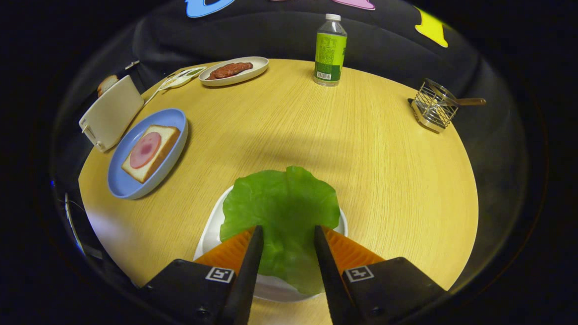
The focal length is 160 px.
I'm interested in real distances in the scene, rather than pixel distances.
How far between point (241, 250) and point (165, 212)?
0.148m

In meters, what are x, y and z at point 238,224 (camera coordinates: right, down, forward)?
(-0.049, 0.069, 0.141)

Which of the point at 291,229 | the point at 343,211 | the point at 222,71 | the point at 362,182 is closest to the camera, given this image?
the point at 291,229

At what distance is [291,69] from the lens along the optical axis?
1.277 ft

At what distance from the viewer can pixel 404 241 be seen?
0.466ft

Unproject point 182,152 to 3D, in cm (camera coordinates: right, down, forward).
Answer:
(-17.1, -1.9, 22.2)

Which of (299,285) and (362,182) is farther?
(362,182)

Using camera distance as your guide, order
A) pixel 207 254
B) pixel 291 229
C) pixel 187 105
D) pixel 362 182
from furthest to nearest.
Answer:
1. pixel 187 105
2. pixel 362 182
3. pixel 291 229
4. pixel 207 254

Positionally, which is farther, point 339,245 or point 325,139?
point 325,139

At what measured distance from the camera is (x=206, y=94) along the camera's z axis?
327mm

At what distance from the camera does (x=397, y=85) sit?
37.9 cm

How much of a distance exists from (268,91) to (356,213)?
12.03 inches

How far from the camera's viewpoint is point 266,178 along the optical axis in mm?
165

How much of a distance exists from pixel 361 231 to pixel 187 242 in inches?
8.05

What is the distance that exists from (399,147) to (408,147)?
0.84 inches

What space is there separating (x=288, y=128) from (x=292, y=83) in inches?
6.93

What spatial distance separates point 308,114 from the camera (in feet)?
0.873

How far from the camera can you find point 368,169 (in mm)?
200

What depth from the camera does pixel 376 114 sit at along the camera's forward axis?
0.273 m

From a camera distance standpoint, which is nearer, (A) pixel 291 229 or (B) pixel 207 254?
(B) pixel 207 254

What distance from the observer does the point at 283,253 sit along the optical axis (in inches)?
4.82

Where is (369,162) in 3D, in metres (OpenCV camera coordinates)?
(0.112, -0.001, 0.207)

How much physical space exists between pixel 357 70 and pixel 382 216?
1.845ft
